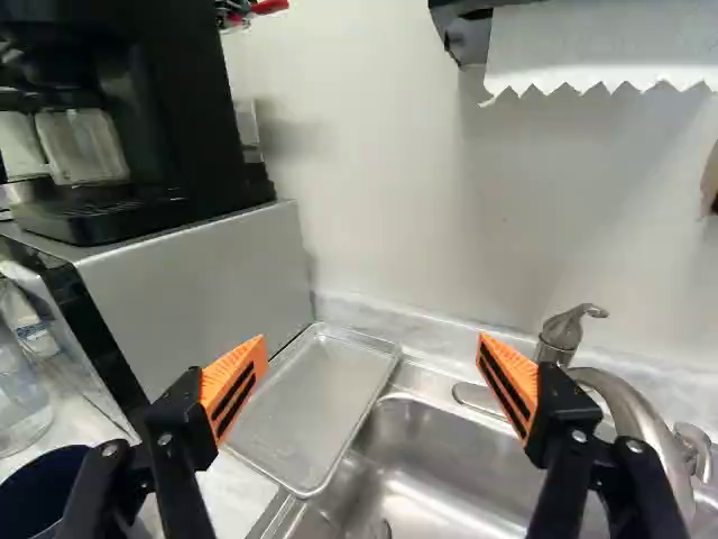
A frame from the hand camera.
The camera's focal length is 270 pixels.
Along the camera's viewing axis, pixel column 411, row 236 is 53.3 centimetres out.
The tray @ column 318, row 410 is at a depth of 47.4 centimetres.
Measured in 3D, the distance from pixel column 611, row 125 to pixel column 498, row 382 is 41.0 centimetres.
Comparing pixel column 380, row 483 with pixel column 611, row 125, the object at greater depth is pixel column 380, row 483.
